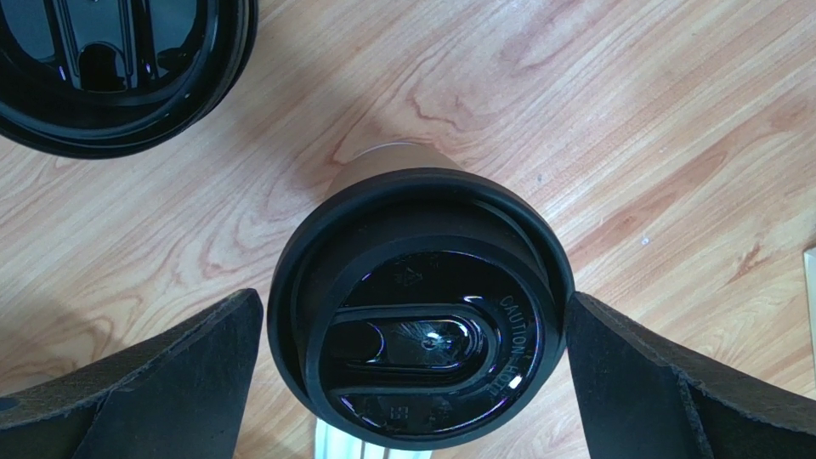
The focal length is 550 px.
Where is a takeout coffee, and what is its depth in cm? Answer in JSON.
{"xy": [420, 308], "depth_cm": 14.0}
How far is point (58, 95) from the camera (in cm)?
16.0
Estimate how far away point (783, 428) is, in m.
0.063
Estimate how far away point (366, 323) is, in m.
0.142
